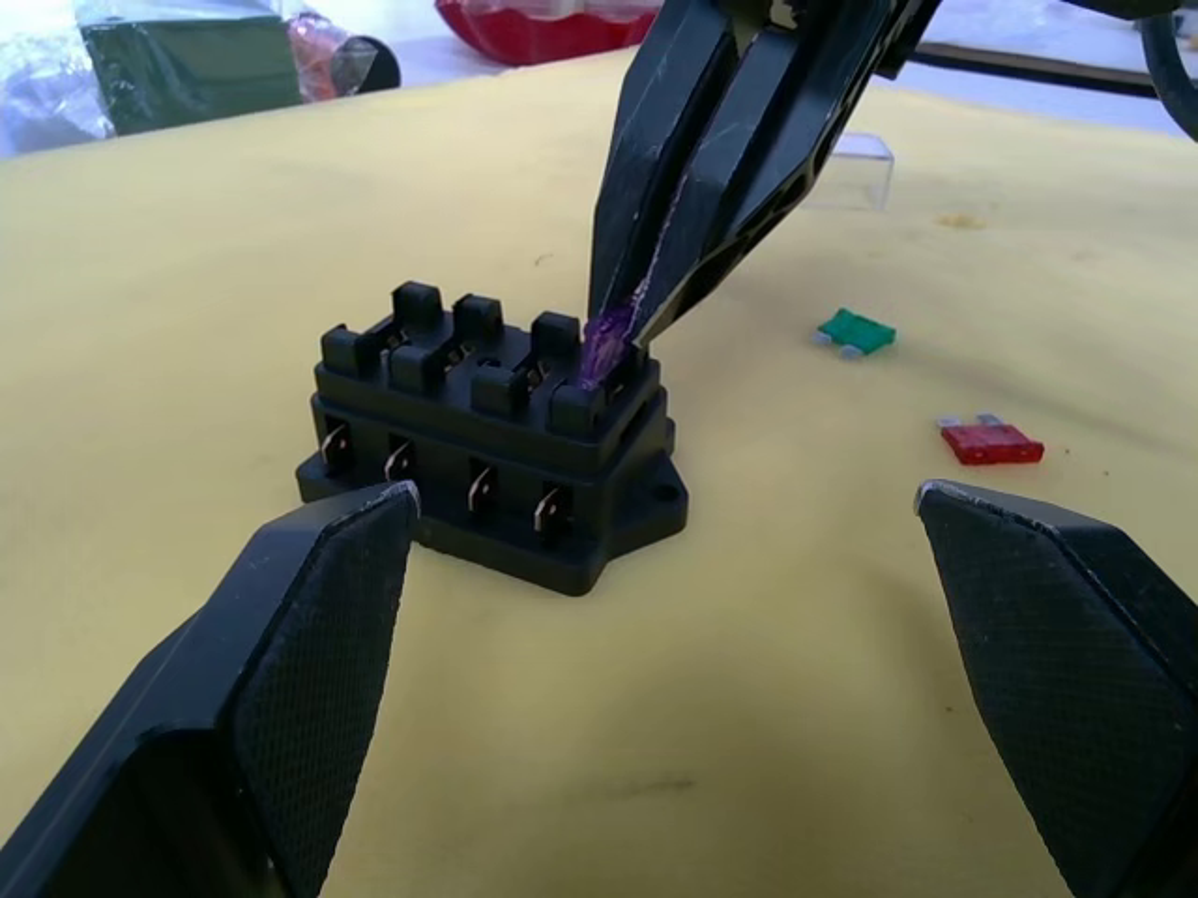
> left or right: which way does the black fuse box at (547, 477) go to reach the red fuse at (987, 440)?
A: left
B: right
B
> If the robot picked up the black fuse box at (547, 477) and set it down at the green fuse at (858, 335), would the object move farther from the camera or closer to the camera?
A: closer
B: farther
B
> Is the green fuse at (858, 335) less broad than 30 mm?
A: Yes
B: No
A
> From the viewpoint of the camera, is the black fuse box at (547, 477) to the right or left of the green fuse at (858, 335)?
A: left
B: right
A
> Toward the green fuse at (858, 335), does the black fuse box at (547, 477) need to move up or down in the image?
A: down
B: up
B
